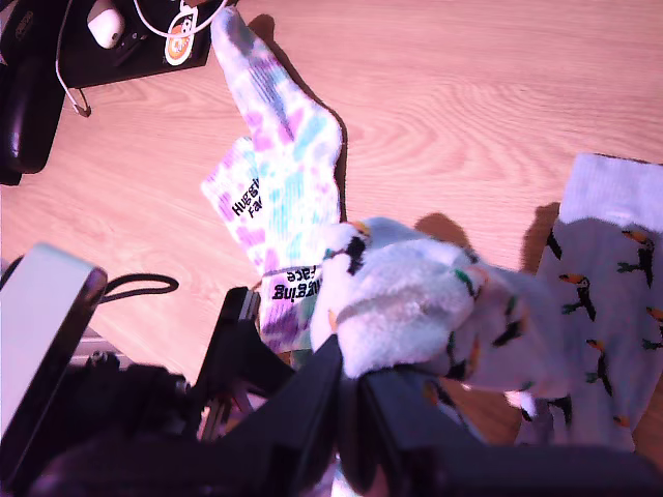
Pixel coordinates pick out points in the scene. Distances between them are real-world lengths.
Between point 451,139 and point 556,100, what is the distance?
7.0 centimetres

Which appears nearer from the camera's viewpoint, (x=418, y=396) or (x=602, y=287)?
(x=418, y=396)

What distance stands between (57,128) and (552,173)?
25.52 inches

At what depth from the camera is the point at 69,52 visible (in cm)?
63.9

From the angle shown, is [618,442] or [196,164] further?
[196,164]

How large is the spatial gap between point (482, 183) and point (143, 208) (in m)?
0.370

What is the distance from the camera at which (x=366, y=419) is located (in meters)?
0.100

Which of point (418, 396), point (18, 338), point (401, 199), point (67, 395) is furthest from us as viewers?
point (401, 199)

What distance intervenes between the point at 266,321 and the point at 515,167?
215 mm

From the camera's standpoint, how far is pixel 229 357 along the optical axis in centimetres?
19.8

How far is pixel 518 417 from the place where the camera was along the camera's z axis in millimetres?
286

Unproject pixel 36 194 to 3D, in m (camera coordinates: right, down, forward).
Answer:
(-0.421, -0.080, 0.657)

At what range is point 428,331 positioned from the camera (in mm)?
105

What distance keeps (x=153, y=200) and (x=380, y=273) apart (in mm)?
452

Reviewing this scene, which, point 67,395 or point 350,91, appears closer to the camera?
point 67,395

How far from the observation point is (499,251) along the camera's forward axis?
30.6 cm

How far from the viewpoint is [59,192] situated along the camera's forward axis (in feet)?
2.042

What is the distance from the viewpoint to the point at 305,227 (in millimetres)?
382

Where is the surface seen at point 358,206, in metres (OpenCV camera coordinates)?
(0.016, -0.035, 0.368)

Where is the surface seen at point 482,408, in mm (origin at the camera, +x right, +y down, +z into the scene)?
(91, 100, 298)

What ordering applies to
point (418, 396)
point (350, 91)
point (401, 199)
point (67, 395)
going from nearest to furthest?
1. point (418, 396)
2. point (67, 395)
3. point (401, 199)
4. point (350, 91)

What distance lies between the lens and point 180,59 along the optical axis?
501mm

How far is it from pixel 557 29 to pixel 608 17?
0.096 feet
